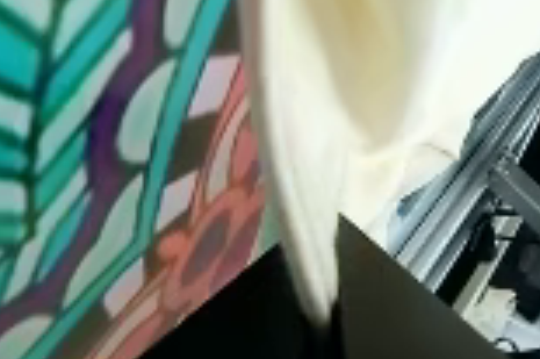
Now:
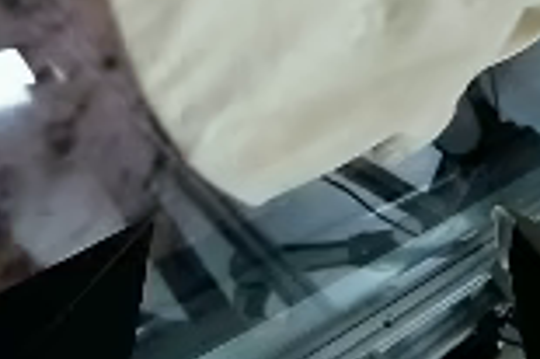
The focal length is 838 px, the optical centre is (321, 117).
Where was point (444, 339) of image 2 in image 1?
[451, 254]
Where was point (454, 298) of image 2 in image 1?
[463, 216]
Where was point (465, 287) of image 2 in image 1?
[468, 206]
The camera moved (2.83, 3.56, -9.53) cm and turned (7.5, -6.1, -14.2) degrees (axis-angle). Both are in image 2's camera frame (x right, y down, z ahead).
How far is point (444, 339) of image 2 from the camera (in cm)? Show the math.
In image 1: (451, 254)
Lens distortion: small
Without the rotation = (451, 254) rotated by (-7.5, 6.1, 14.2) degrees = (495, 414)
Disparity in y = 414 − 339 = 75 px
Pixels from centre = 414 − 117 = 297 px
Depth = (focal length × move down − pixels from centre × move ahead) ÷ disparity = (838 × 3.56 − 297 × (-9.53)) ÷ 75 = (2983.28 − (-2830.41)) ÷ 75 = 5813.69 ÷ 75 = 77.5 cm
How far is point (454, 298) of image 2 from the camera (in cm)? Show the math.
In image 1: (463, 216)
Lens distortion: small
Without the rotation = (463, 216) rotated by (-7.5, 6.1, 14.2) degrees = (517, 377)
Disparity in y = 377 − 298 = 79 px
Pixels from centre = 377 − 117 = 260 px
Depth = (focal length × move down − pixels from centre × move ahead) ÷ disparity = (838 × 3.56 − 260 × (-9.53)) ÷ 79 = (2983.28 − (-2477.8)) ÷ 79 = 5461.08 ÷ 79 = 69.1 cm
